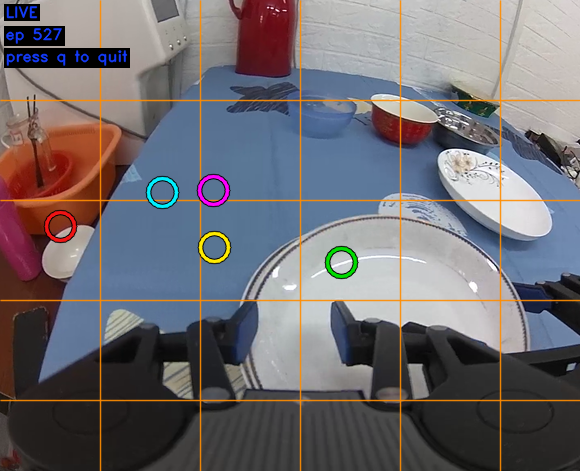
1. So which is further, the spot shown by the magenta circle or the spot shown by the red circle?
spot shown by the red circle
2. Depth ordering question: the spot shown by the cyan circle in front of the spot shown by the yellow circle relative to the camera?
Nope.
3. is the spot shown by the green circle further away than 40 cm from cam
Nope.
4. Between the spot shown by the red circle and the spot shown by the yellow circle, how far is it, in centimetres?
38.3
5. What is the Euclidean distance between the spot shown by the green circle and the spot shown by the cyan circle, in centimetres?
20.0
